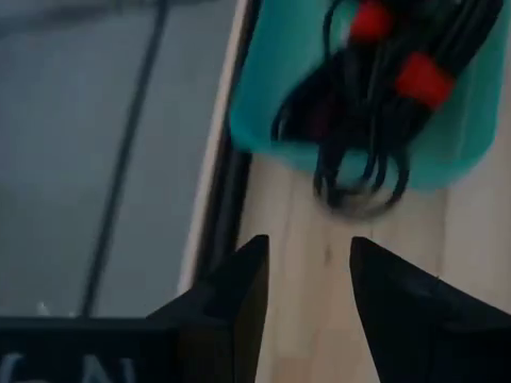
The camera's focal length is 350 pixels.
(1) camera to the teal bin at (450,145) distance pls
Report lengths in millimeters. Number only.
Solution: 188
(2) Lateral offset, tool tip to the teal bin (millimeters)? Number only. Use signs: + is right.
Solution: 80
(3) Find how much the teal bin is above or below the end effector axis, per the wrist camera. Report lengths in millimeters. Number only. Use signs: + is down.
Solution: -17
